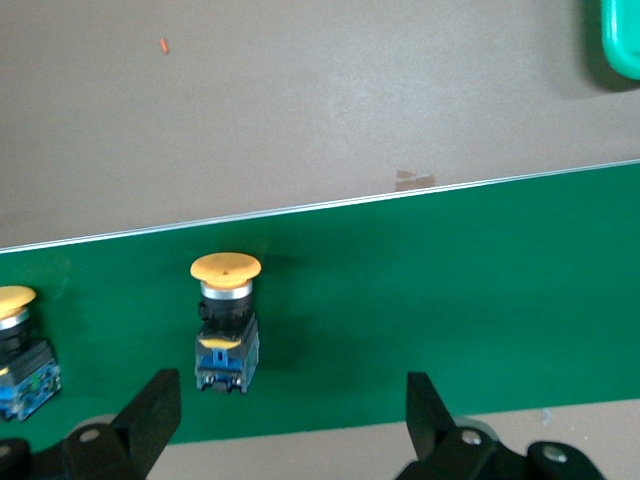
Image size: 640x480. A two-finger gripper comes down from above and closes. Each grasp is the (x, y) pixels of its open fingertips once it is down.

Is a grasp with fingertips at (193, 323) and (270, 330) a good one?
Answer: Yes

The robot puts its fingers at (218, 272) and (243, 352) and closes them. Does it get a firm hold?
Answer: No

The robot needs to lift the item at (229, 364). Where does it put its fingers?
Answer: [[189, 314], [272, 322]]

